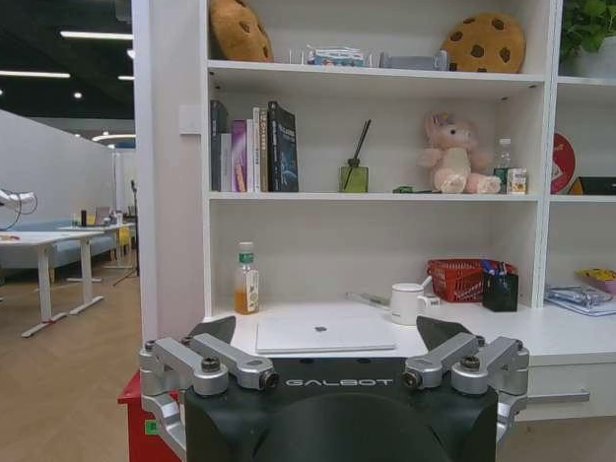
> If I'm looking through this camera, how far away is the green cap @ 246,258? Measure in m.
Maybe 1.10 meters.
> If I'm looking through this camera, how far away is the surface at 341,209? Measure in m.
Maybe 1.33 meters.
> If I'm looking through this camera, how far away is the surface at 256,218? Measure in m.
Maybe 1.31 meters.
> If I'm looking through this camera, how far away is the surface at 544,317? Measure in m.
Maybe 1.09 meters.
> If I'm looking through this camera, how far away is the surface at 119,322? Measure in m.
Maybe 3.35 meters.
